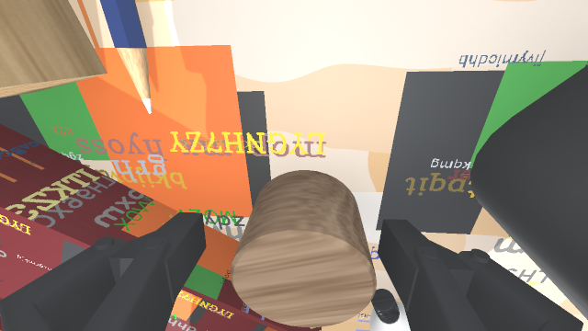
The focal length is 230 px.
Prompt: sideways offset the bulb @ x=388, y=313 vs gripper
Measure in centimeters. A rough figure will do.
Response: For the bulb @ x=388, y=313: 5 centimeters to the right.

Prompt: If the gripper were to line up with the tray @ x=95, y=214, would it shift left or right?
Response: Easy: left.

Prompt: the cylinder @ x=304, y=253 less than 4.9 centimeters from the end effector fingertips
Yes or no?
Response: yes

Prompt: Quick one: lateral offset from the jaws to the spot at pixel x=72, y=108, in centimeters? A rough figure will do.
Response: About 9 centimeters to the left.

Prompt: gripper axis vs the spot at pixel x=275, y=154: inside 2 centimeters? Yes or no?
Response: no

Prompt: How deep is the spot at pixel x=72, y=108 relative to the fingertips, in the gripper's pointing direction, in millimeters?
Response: Around 17 millimeters forward.

